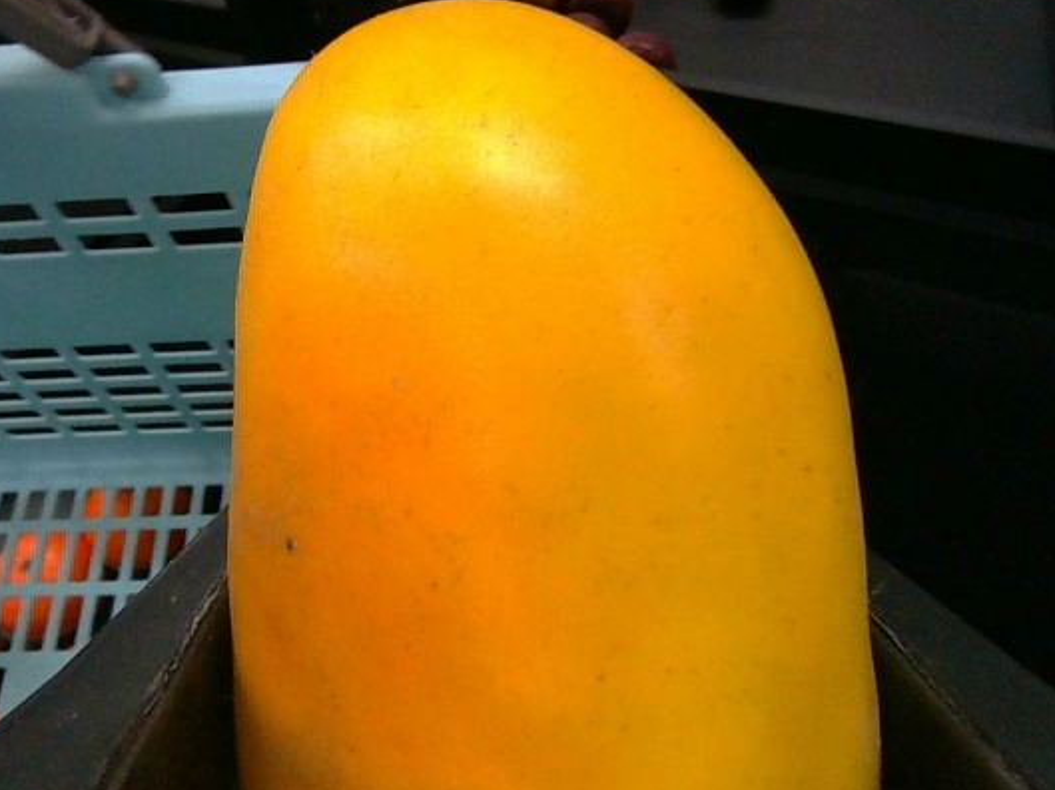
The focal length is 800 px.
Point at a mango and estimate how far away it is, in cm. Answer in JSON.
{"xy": [547, 539], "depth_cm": 5.9}
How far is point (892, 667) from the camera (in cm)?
7.2
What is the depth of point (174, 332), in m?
0.284
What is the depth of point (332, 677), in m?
0.063
